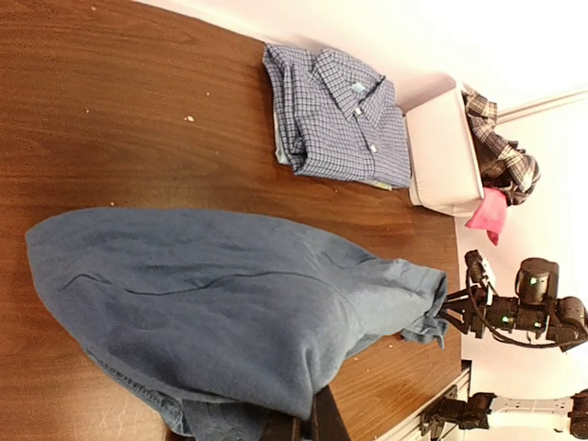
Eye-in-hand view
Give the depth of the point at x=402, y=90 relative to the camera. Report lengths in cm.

65.0 centimetres, roughly.

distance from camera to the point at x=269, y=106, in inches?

Depth: 16.9 inches.

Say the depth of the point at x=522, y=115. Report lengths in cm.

Somewhere near 70.0 centimetres.

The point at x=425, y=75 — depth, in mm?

Roughly 590 millimetres.

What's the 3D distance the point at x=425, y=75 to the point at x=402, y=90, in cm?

Straight line: 7.2 centimetres.

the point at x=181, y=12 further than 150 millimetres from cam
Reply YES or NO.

YES

